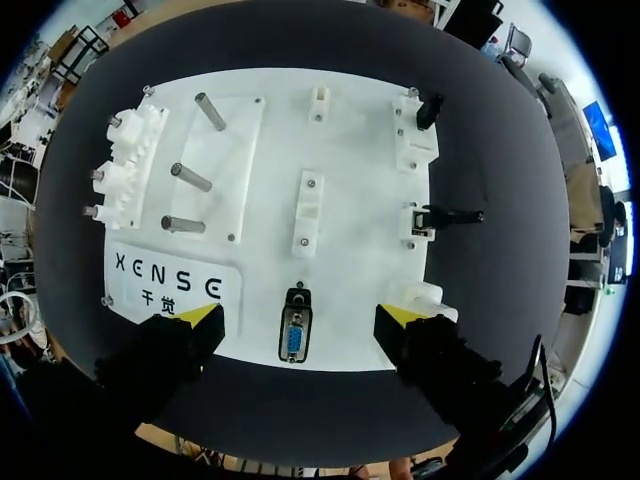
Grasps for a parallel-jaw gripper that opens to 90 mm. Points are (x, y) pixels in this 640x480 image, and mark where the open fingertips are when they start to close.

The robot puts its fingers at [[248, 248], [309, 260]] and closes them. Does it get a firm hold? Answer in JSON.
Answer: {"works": false, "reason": "misses"}

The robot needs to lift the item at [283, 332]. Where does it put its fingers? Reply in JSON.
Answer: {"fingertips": [[266, 314], [326, 321]]}

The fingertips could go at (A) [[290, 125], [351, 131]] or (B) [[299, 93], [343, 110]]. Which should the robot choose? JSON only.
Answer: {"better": "B", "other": "misses"}

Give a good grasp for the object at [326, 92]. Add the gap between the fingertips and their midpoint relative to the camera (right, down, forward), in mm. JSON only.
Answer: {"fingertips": [[297, 100], [341, 109]], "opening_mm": 36, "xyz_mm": [9, -103, 146]}

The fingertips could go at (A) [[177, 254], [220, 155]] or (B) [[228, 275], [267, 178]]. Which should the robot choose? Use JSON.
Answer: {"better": "A", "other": "slips"}

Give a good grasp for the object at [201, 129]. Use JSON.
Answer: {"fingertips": [[181, 160], [193, 262]]}

